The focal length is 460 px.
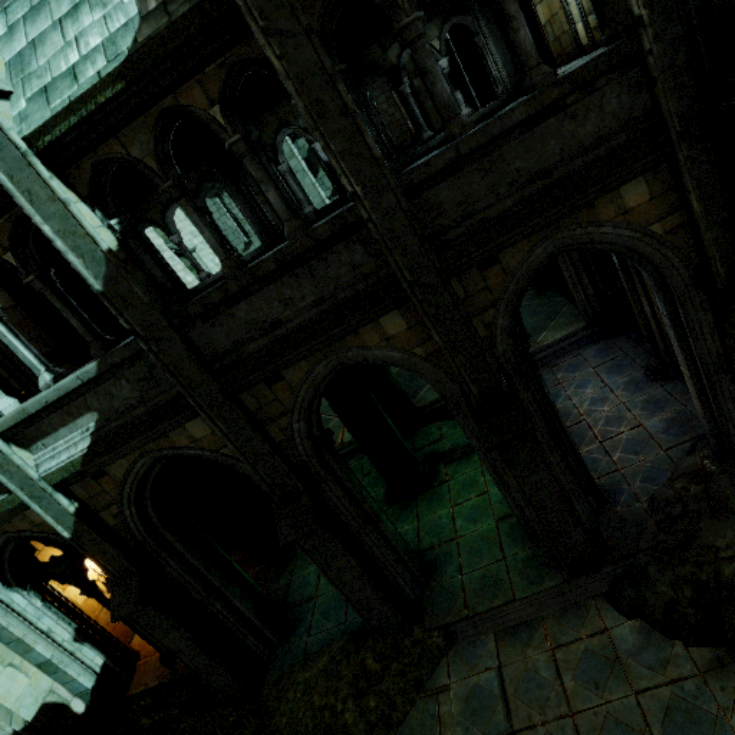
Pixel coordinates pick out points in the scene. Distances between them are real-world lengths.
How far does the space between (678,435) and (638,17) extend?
255 inches

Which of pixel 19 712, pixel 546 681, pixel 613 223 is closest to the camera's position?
pixel 613 223

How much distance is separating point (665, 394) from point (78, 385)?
9872 mm

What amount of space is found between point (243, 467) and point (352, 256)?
12.1 feet

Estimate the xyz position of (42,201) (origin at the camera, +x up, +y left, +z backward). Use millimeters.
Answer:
(1833, 3534, -5243)

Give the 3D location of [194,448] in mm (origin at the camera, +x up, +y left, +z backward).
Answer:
(-1154, 2458, -6918)

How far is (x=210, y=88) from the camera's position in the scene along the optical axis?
16.2 feet

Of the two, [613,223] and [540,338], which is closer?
[613,223]

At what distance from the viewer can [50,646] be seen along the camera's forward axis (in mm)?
9087

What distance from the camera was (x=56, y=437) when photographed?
22.9ft

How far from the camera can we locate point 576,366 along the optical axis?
1090cm

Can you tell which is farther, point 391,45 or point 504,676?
point 391,45

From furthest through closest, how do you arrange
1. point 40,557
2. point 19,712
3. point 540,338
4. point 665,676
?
point 540,338 > point 40,557 > point 19,712 > point 665,676

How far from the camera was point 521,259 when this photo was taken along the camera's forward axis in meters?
5.38

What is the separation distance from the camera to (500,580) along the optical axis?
296 inches

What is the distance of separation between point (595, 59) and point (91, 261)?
19.3 feet

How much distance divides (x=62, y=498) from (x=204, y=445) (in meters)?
2.24

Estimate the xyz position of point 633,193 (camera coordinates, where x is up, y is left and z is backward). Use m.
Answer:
(2.00, -3.07, -4.95)

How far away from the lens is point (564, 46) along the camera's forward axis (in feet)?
48.8

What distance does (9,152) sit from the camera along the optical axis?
16.5 feet

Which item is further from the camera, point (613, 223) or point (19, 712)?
point (19, 712)

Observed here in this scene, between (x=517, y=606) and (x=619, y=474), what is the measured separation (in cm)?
284

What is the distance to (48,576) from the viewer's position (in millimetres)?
8675
